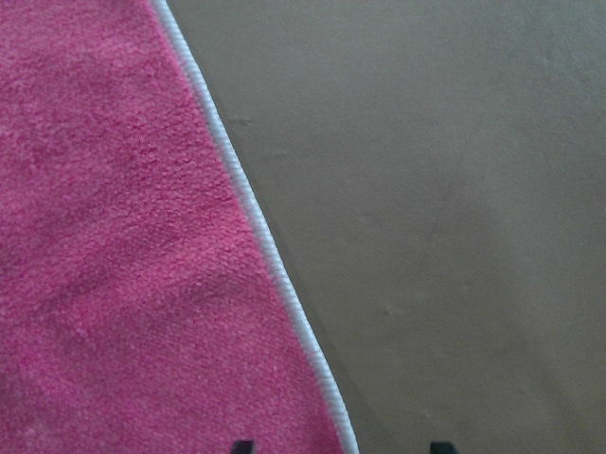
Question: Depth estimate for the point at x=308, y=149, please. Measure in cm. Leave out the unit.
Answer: 17.0

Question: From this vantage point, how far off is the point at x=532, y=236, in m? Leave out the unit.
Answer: 0.163

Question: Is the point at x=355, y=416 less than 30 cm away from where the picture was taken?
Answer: Yes

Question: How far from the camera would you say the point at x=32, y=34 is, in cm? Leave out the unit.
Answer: 18.0

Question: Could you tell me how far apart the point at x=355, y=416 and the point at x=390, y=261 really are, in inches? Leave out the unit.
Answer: 2.4

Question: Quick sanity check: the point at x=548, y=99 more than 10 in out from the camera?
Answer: No

